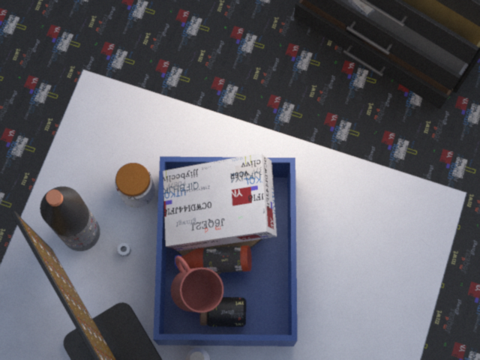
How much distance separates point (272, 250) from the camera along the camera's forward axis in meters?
1.982

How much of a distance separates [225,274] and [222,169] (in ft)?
0.856

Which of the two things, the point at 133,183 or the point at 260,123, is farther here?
the point at 260,123

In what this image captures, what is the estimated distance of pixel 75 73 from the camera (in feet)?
10.113

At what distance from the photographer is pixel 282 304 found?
1.948 meters

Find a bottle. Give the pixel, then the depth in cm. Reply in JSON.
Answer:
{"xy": [220, 259], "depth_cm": 188.4}

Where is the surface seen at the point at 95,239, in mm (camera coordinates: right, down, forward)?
(-326, 135, 1966)

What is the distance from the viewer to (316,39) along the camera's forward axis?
3123 mm

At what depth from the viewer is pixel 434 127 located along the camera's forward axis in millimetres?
3031

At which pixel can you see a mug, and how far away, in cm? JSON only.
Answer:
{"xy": [196, 288], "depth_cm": 188.0}

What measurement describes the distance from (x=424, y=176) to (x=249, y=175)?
1.305 metres

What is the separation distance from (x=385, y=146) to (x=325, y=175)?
3.365 ft

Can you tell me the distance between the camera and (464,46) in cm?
262.5

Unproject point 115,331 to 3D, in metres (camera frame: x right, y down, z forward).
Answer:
(-0.274, 0.335, 1.922)

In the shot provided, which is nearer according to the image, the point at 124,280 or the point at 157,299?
the point at 157,299

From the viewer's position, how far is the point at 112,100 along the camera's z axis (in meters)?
2.086

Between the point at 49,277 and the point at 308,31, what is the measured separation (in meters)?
1.835

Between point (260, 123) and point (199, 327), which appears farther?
point (260, 123)

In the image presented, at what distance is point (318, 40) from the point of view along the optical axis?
3.121 metres
